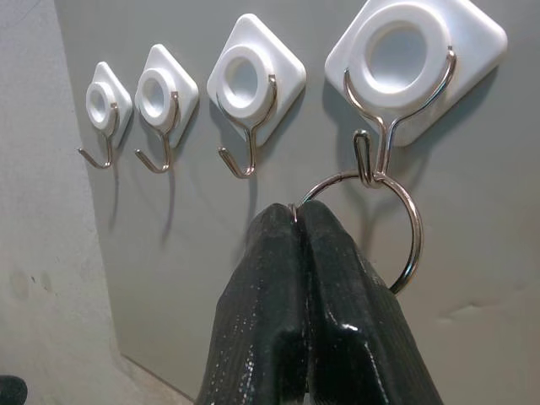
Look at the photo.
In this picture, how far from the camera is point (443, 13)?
Approx. 9.3 cm.
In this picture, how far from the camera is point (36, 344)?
Approx. 39.3 cm.
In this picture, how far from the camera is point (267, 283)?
Approx. 6.3 cm.
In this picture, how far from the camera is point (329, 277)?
Approx. 6.4 cm.
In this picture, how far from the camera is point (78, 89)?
Approx. 23.4 cm.
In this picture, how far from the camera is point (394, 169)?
Approx. 11.5 cm.
